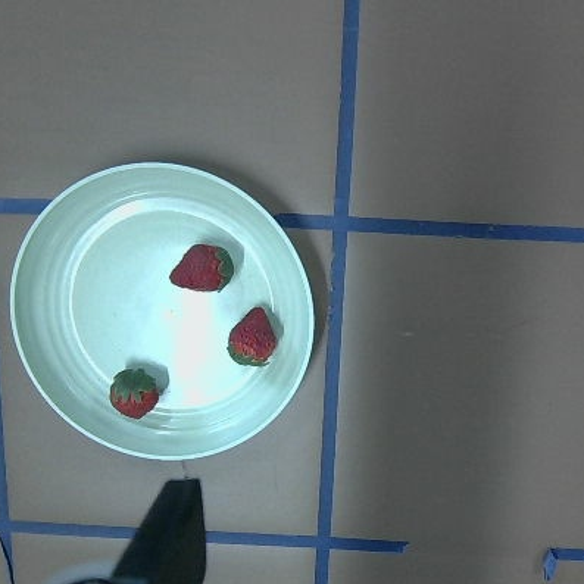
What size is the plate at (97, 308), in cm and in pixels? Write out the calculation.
Real span ≈ 19.5 cm
Opposite edges: (11, 311), (312, 311)
Apparent span = 312 − 11 = 301 px
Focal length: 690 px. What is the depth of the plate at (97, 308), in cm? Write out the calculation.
Depth = focal length × real span / apparent span = 690 × 19.5 / 301 = 44.7 cm
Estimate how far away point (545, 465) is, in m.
0.49
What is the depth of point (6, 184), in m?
0.45
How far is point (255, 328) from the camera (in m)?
0.45
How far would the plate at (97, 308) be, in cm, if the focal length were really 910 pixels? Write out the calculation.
Depth = focal length × real span / apparent span = 910 × 19.5 / 301 = 59.0 cm
